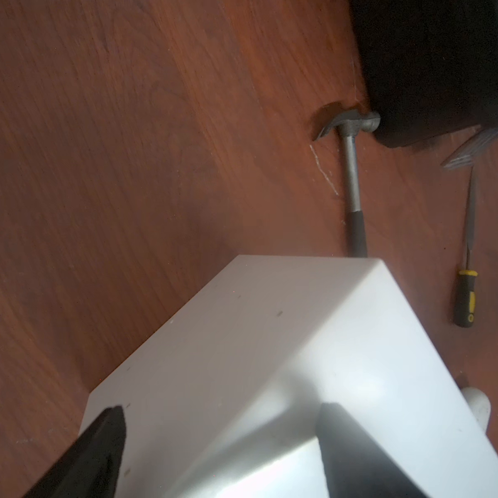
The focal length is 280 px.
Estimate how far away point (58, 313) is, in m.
0.20
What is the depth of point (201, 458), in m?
0.09
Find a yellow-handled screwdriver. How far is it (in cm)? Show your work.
Location: (466, 277)
Edge pixels: (463, 327), (475, 165)
Apparent size = √((475 - 463)² + (327 - 165)²) = 162 px
Real size ≈ 18.0 cm
Depth = focal length × real size / apparent size = 280 × 18.0 / 162 = 31.1 cm
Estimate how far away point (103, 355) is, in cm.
20.9
